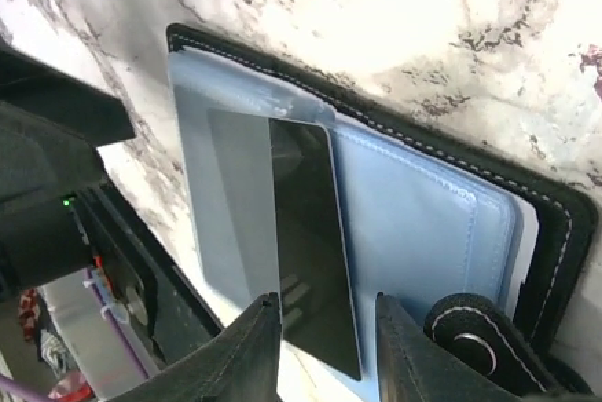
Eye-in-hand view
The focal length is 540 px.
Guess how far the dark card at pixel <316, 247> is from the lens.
6.2 in
